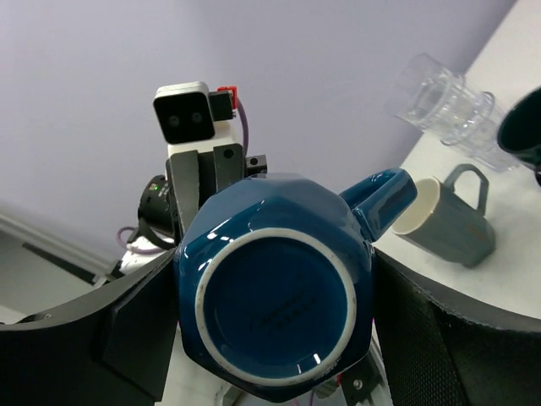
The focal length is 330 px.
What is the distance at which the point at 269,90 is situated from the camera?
69.9 cm

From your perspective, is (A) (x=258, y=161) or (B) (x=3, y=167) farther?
(B) (x=3, y=167)

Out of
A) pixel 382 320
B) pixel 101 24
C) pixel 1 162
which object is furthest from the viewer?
pixel 1 162

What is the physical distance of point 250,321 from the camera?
0.101 metres

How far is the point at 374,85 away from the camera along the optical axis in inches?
27.90

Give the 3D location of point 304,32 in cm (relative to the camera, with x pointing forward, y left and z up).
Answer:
(66.9, -5.6, 35.6)

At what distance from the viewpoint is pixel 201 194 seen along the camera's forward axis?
0.243 m

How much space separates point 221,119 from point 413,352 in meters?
0.231

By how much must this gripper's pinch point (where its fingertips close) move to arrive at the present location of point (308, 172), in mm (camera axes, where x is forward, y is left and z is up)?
(609, -73, 98)

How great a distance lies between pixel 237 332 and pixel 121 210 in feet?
2.427

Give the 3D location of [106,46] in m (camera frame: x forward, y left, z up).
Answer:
(0.653, 0.340, 0.322)

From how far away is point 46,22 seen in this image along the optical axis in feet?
2.078

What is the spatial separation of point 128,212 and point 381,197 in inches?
28.31

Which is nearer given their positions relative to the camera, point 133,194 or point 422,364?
point 422,364

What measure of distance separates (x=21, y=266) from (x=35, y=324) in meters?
2.638

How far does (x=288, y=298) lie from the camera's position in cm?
10.1

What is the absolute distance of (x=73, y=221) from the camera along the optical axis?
2.478 feet

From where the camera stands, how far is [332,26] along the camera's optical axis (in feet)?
2.195

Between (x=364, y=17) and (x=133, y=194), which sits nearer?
(x=364, y=17)

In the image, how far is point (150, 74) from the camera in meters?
0.674

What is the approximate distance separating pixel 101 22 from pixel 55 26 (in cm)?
8.9

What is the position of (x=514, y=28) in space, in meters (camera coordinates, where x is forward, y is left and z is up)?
(0.603, -0.435, 0.330)

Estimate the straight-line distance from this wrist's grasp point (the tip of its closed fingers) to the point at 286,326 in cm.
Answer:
5.1

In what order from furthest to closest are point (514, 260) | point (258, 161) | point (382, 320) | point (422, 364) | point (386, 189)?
1. point (514, 260)
2. point (258, 161)
3. point (386, 189)
4. point (382, 320)
5. point (422, 364)

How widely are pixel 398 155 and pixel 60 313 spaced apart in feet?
2.532

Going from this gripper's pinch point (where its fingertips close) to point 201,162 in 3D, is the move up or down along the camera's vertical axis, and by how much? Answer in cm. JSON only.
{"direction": "up", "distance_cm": 5.2}

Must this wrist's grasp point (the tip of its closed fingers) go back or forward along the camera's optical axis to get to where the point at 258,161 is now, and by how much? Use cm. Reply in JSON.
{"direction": "forward", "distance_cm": 11.1}
